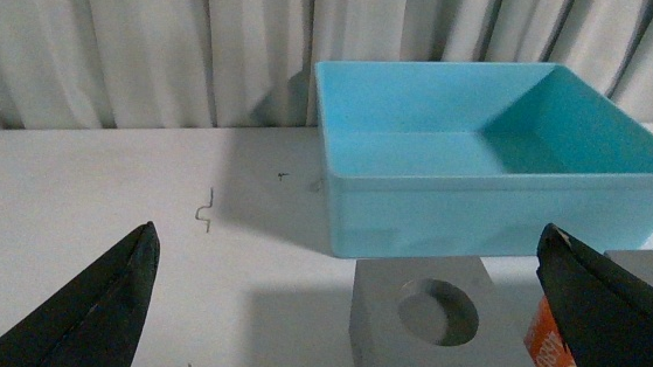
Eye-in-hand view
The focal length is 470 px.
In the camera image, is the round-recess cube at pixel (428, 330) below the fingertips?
Yes.
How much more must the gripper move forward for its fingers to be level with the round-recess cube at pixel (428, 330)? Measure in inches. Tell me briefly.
Around 4.6 inches forward.
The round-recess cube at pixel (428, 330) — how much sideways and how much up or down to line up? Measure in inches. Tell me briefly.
Move the gripper 3.0 inches to the right and 7.5 inches down.
